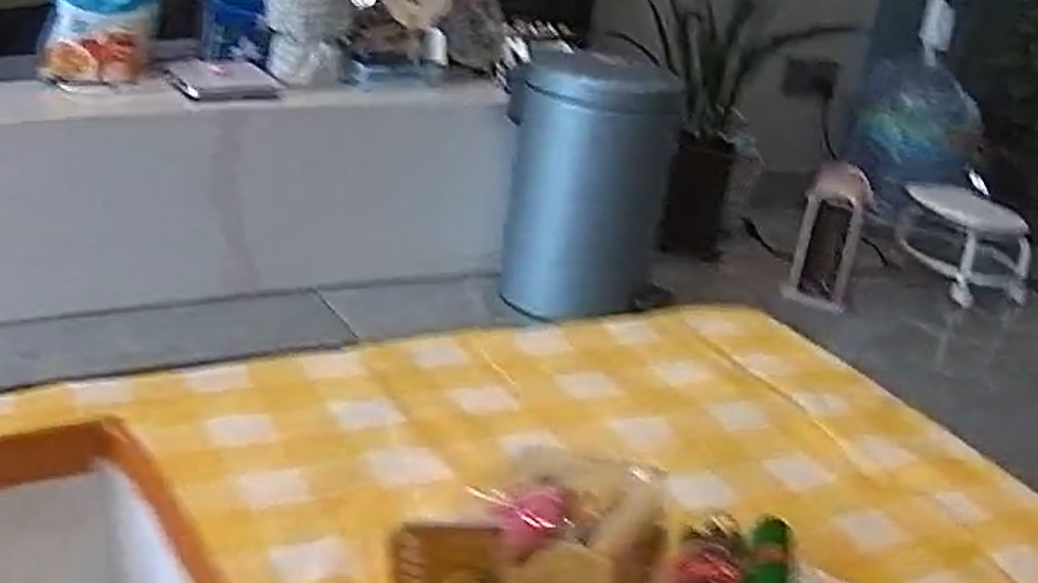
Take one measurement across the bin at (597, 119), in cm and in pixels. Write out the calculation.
Real size ≈ 23.0 cm
Edge pixels: (513, 180), (664, 193)
Size in pixels = sqrt((664 - 513)^2 + (193 - 180)^2) = 152 px
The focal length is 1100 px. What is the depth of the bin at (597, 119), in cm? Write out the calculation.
Depth = focal length * real size / size in pixels = 1100 * 23.0 / 152 = 166.4 cm
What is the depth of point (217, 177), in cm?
149.9
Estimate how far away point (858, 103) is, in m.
2.366
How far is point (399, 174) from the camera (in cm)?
164.0
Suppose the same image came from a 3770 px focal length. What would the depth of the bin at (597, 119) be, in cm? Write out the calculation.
Depth = focal length * real size / size in pixels = 3770 * 23.0 / 152 = 570.5 cm
